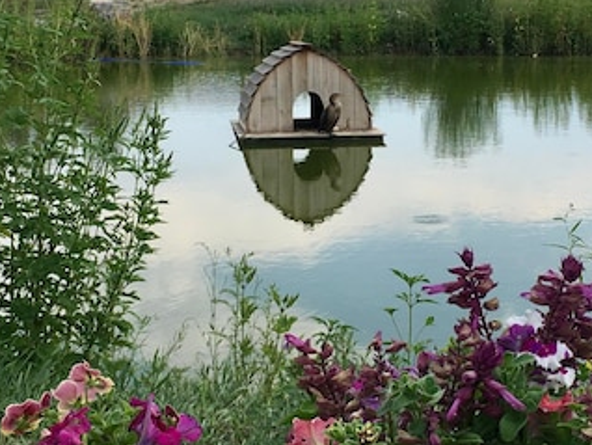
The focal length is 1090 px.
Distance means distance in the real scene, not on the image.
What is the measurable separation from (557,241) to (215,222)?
68.8 inches

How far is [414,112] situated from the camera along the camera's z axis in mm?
9804

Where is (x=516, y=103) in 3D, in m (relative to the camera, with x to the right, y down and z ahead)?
(2.08, -1.12, 10.21)

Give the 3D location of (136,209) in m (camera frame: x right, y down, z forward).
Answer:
(-0.49, -0.04, 3.37)

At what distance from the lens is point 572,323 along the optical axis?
1.48m

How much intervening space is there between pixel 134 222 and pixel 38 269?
0.48 meters

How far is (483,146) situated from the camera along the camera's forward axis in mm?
7980

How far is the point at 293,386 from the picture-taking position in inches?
102

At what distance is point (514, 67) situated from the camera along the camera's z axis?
44.1 ft

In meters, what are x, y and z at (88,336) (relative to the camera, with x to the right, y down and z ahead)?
(-0.60, 0.33, 3.16)

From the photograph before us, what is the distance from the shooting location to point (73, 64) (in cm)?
371

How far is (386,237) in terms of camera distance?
5.32 m

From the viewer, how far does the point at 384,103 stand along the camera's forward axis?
34.5ft

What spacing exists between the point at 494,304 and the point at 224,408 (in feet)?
4.49

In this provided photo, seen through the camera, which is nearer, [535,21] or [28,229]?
[28,229]

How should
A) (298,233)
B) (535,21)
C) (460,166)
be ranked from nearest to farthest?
1. (298,233)
2. (460,166)
3. (535,21)

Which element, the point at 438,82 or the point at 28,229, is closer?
the point at 28,229

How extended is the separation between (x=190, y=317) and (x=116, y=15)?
45.6 ft

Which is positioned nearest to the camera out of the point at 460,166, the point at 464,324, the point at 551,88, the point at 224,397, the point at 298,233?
the point at 464,324

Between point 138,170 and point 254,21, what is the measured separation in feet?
45.7

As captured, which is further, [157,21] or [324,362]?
[157,21]

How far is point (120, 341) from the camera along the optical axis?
3188 mm

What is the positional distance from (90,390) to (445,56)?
1401 centimetres
